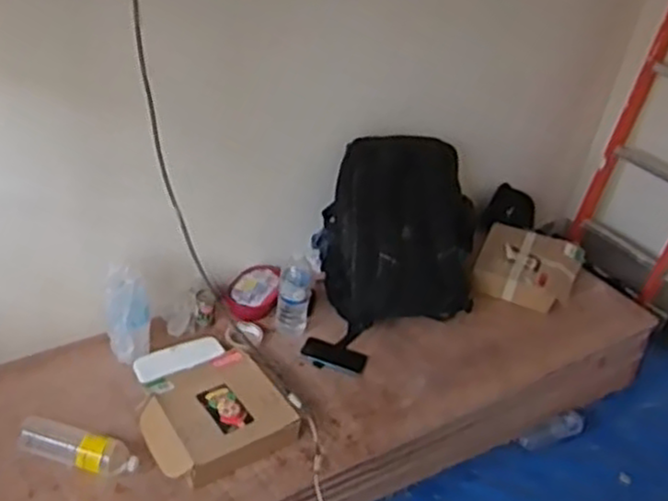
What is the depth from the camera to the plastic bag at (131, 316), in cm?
174.2
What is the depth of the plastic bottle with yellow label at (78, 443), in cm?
154.4
